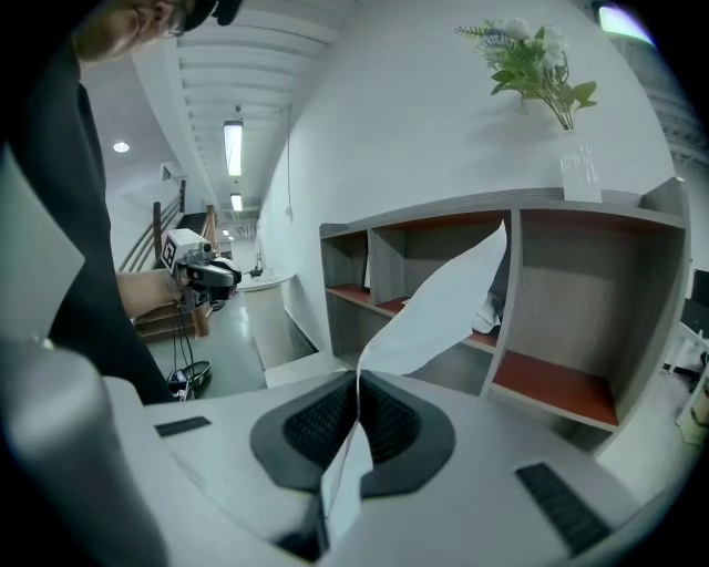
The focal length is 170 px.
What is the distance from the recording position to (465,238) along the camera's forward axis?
1.114 feet

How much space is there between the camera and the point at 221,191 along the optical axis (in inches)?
108.23

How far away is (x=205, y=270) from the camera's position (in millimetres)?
244

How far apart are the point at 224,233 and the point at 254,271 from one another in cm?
412.7

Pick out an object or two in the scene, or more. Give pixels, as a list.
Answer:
- paper (443, 301)

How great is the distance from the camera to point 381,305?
0.45 metres

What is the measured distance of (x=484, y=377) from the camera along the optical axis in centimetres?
33.3

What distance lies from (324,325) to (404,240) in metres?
0.90

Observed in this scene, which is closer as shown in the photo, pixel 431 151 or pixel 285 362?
pixel 431 151

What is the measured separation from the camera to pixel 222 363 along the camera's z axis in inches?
50.17

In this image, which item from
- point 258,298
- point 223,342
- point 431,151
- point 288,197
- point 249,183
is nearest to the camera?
point 431,151

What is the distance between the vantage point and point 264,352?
3.911 feet

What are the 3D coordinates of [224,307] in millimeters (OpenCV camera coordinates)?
(-2779, 460, 2962)

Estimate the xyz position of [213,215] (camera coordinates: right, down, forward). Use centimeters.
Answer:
(-327.3, -160.0, 295.8)

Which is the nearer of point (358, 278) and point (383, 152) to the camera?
point (383, 152)

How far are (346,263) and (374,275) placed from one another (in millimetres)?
321

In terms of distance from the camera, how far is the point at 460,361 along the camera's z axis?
15.33 inches

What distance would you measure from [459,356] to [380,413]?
424 mm
